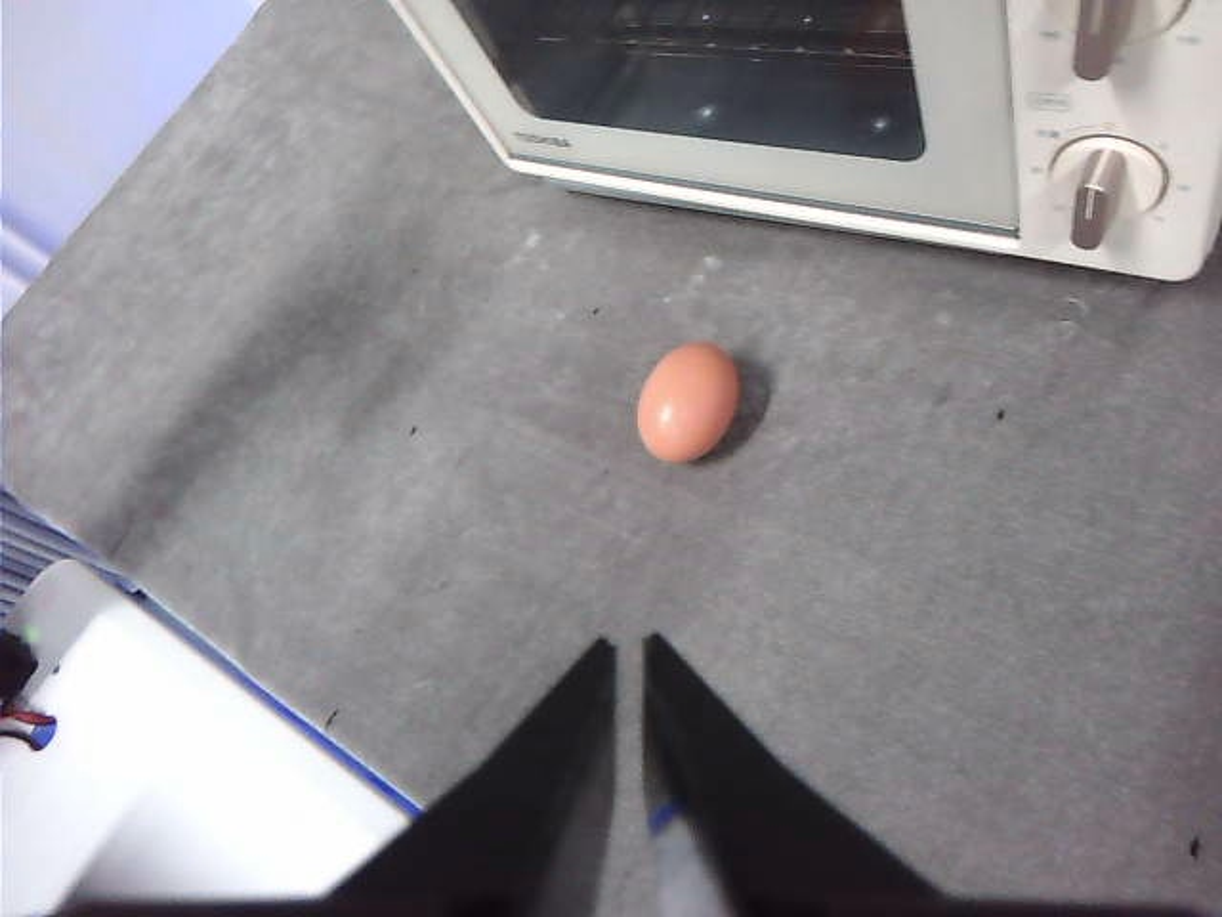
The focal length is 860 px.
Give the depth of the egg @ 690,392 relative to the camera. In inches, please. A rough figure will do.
About 15 inches

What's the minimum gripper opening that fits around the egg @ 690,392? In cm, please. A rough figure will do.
About 4 centimetres

